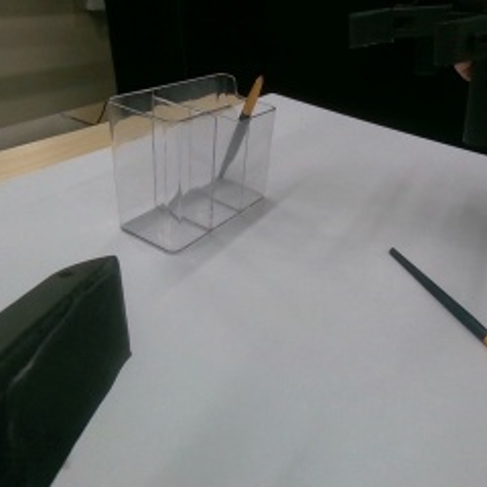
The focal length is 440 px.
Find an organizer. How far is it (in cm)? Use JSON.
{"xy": [189, 149], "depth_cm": 29.3}
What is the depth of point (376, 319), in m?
0.29
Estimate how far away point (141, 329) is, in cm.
26.2
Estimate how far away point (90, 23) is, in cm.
162.8
